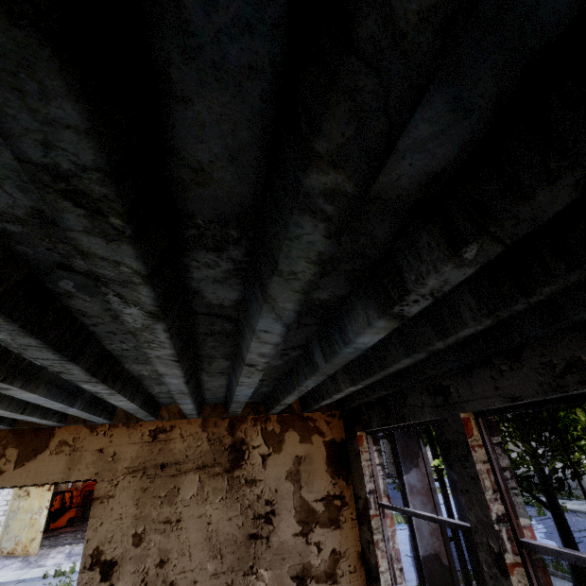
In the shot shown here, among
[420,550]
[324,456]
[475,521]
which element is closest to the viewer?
[475,521]

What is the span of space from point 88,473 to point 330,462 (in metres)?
3.03

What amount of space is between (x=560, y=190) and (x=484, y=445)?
2.24 m

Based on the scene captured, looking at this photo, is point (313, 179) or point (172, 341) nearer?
point (313, 179)

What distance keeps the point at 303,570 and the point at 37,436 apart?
358 cm

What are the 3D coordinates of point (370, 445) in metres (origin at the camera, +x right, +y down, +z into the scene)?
(1.01, 2.01, 3.97)

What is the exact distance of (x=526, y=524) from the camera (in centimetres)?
209

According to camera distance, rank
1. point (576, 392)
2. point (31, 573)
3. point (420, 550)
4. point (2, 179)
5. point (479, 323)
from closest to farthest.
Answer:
1. point (2, 179)
2. point (479, 323)
3. point (576, 392)
4. point (420, 550)
5. point (31, 573)

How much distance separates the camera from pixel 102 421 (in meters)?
3.58

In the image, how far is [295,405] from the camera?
14.2ft

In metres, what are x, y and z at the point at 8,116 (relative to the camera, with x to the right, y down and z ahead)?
(-0.45, -0.28, 0.47)

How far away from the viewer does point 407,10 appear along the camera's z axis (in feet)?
1.31

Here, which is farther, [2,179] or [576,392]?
[576,392]

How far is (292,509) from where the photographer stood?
3835mm

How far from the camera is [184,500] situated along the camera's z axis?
3628 mm

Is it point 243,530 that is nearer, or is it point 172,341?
point 172,341

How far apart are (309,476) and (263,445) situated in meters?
0.74

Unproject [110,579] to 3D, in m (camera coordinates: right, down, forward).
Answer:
(-1.95, 3.06, 3.17)

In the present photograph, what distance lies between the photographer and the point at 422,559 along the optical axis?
5.72 m

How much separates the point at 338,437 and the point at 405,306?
12.3 ft

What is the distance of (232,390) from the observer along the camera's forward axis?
9.26ft

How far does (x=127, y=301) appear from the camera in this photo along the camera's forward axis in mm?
1022

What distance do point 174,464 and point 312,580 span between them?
214 cm
